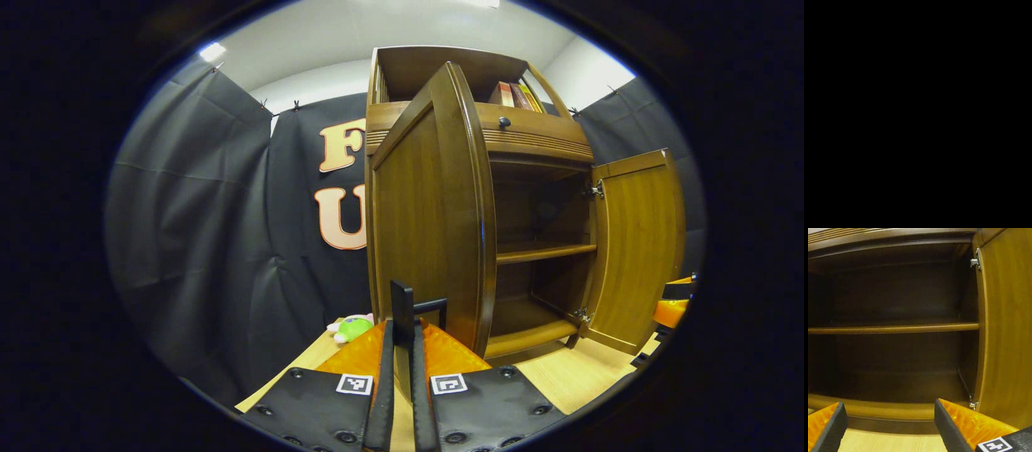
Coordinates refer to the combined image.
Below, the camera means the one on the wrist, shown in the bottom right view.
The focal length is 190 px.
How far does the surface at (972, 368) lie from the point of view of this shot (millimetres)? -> 543
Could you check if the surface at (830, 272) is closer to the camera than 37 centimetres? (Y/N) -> N
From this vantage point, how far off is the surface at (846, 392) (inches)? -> 26.6
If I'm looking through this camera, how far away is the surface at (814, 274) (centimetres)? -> 65.1
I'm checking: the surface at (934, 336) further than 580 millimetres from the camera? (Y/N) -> Y
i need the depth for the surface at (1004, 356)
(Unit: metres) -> 0.327
